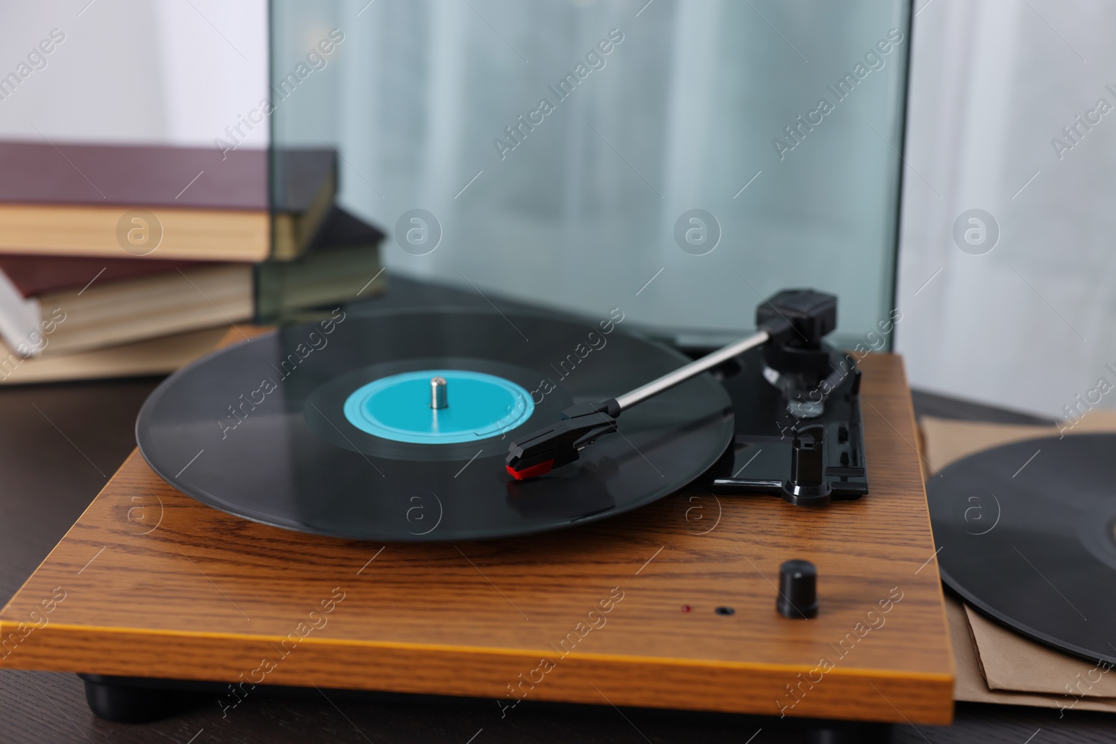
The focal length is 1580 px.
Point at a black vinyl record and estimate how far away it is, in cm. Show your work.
Position in the image: (422, 487)
Opposite edges: (137, 434), (730, 420)
Size in pixels = √((730 - 137)² + (434 - 420)²) = 593 px
True size ≈ 29.5 cm
Depth = focal length × true size / size in pixels = 1580 × 29.5 / 593 = 78.6 cm
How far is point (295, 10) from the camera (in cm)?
102.4
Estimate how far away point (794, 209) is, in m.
1.024
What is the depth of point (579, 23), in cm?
104.1
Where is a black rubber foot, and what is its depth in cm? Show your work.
Position in the image: (135, 699)
Opposite edges: (85, 694), (198, 704)
Size in pixels = √((198 - 85)² + (704 - 694)²) = 113 px
True size ≈ 5.1 cm
Depth = focal length × true size / size in pixels = 1580 × 5.1 / 113 = 71.3 cm
